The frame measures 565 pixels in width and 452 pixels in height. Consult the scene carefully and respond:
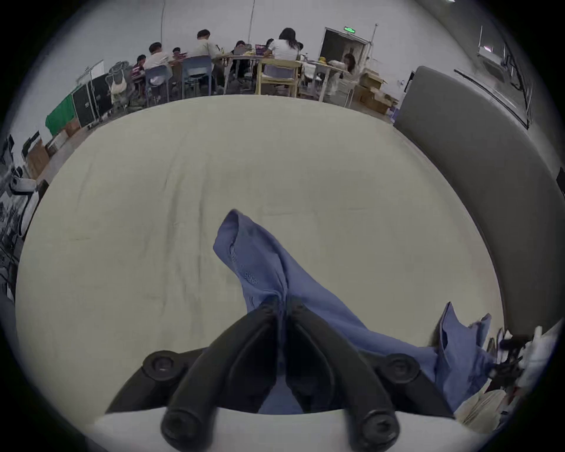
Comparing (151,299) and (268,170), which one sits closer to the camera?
(151,299)

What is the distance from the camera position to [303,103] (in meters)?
0.67

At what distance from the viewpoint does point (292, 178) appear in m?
0.31

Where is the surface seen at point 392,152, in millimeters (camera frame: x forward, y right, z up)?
(504, 416, 282)

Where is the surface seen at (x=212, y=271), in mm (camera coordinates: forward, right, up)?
(193, -88, -56)

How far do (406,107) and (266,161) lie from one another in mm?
1054

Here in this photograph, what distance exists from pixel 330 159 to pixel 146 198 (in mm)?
407

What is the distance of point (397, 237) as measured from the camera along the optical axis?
271 mm

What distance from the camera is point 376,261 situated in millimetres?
234

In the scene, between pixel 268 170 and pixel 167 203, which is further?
pixel 268 170

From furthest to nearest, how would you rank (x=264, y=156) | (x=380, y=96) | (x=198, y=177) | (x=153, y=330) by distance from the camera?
(x=380, y=96) > (x=264, y=156) > (x=198, y=177) > (x=153, y=330)

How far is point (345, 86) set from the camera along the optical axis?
7.908 feet

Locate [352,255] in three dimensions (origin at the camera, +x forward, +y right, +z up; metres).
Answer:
(0.235, 0.106, -0.043)

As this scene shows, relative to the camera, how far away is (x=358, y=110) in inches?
113.47

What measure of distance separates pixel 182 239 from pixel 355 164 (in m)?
0.41

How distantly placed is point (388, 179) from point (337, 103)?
11.972 ft

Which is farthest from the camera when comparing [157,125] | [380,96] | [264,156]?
[380,96]

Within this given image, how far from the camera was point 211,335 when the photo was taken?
0.496 ft

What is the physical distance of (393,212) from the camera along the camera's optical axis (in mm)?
307

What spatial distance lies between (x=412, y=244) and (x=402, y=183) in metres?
0.21

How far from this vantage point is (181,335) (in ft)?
0.47

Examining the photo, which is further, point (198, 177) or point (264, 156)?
point (264, 156)

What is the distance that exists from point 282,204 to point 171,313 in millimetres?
226
